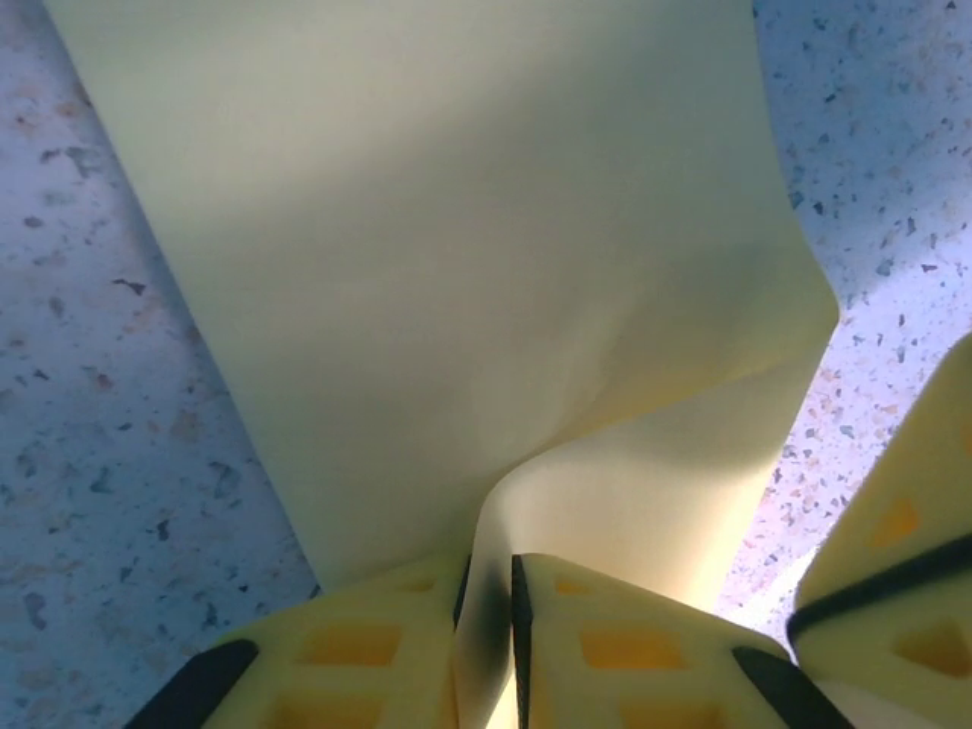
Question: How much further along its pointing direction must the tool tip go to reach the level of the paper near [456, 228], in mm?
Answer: 17

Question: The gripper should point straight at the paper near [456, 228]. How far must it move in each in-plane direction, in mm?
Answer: left: 6 / up: 51

